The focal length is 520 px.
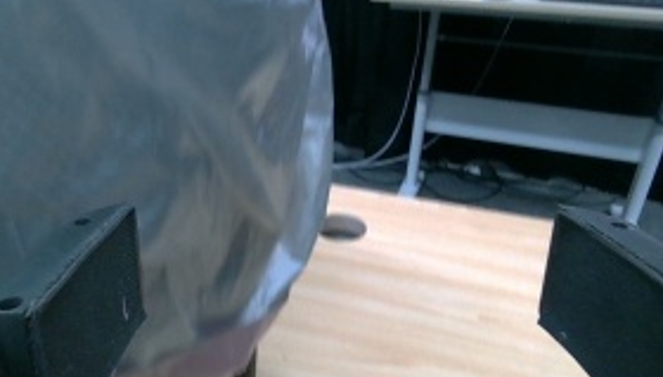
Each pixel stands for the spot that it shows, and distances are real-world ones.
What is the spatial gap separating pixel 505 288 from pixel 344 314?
0.434ft

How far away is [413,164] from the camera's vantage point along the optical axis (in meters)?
1.884

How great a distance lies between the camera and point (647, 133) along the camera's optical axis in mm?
1653

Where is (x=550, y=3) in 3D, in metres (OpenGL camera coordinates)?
(0.533, 0.452, -1.296)

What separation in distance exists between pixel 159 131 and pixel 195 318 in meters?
0.068

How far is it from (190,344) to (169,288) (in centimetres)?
2.9

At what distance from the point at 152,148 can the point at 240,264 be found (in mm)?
62

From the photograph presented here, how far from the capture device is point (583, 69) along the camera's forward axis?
175.5 cm

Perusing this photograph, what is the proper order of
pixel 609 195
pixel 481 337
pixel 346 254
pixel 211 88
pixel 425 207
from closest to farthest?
1. pixel 211 88
2. pixel 481 337
3. pixel 346 254
4. pixel 425 207
5. pixel 609 195

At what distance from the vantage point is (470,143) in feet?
6.968

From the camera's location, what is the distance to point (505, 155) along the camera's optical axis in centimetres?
210.4

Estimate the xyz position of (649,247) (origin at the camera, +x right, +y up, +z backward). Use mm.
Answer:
(48, -9, -81)

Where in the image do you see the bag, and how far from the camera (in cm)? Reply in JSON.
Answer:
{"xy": [31, 88], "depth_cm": 11.1}

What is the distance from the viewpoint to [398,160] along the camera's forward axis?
2104 mm

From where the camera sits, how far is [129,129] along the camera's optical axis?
0.419ft

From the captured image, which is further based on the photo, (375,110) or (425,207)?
(375,110)

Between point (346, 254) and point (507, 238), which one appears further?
point (507, 238)

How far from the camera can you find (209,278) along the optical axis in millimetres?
168
